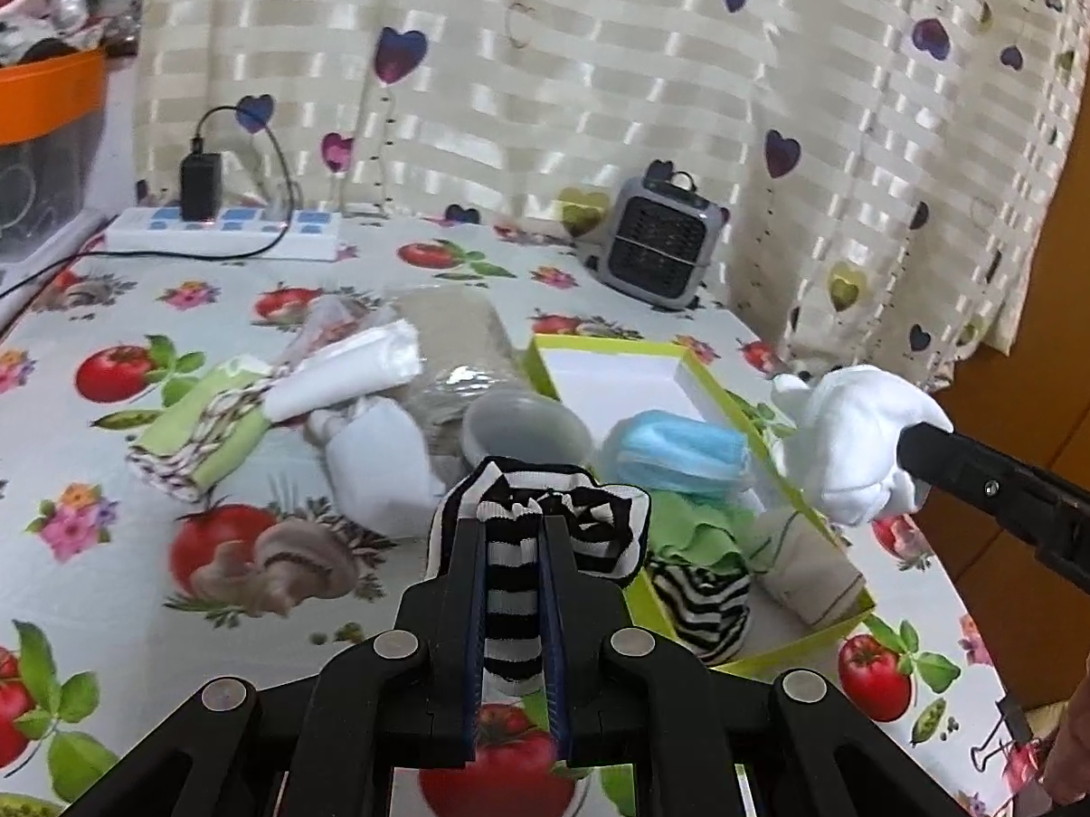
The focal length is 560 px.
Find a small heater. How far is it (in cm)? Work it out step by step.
Pixel: (658, 234)
Endpoints: (607, 219), (709, 260)
Apparent size = √((709 − 607)² + (260 − 219)²) = 110 px
Real size ≈ 12.2 cm
Depth = focal length × real size ÷ apparent size = 560 × 12.2 ÷ 110 = 62.1 cm
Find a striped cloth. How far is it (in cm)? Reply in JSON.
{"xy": [507, 496], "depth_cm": 13.7}
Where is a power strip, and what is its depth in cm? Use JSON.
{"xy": [241, 231], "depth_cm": 50.1}
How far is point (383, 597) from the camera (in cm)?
25.9
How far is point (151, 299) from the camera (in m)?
0.41
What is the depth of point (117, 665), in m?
0.19
